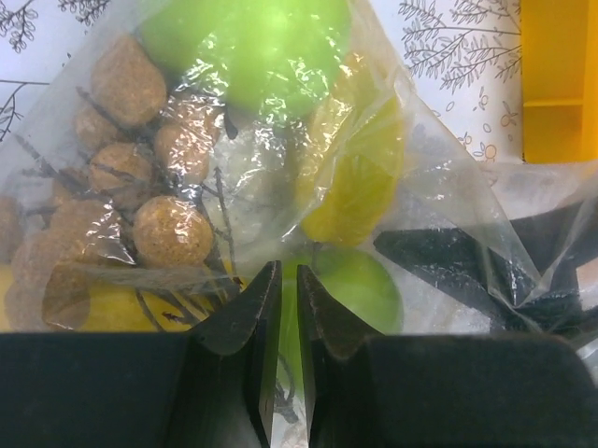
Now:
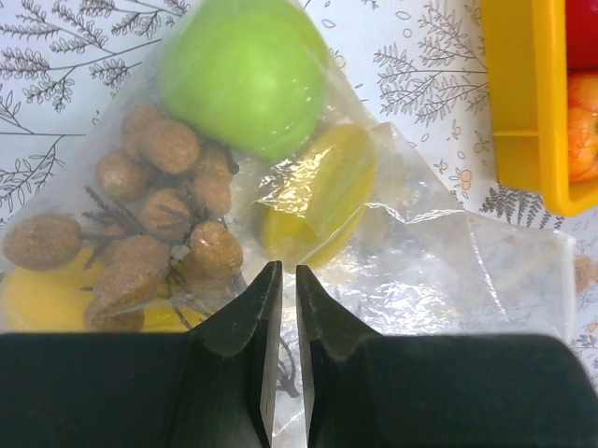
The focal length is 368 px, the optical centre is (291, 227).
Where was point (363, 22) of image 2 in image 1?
out of view
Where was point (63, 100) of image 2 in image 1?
[23, 37]
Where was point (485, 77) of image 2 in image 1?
[518, 39]
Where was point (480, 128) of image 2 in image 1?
[509, 98]
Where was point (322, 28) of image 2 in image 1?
out of view
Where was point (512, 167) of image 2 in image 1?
[542, 142]
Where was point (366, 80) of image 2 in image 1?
[391, 35]
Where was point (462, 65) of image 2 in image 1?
[494, 24]
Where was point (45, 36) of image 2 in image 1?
out of view
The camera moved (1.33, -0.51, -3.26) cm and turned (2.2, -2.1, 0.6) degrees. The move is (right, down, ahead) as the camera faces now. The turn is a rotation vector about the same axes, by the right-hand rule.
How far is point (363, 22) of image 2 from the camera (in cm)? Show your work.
In image 1: out of view, so can't triangulate
Estimated depth ≈ 23.5 cm
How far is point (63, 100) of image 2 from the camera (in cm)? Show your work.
In image 1: (23, 37)
Lens distortion: small
Without the rotation = (23, 37) rotated by (-2.2, 2.1, -0.6) degrees = (46, 62)
Parallax in y = 62 - 100 = -38 px
Pixels from centre = 62 - 227 = -165 px
Depth = (focal length * move down - pixels from centre * move ahead) / parallax = (368 * (-0.51) - (-165) * (-3.26)) / (-38) = (-187.68 - 537.9) / (-38) = -725.58 / (-38) = 19.1 cm
